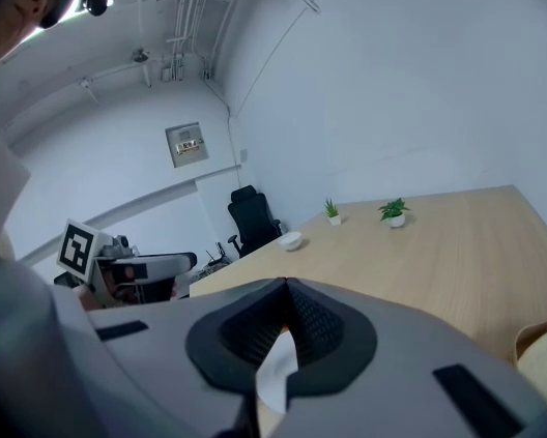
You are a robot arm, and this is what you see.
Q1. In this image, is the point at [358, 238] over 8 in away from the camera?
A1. Yes.

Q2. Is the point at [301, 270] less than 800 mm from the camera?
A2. Yes.

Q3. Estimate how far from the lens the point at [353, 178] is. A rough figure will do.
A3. 92 cm.

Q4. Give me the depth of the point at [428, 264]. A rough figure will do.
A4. 25 cm.

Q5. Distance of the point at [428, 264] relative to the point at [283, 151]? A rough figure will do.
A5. 139 cm.

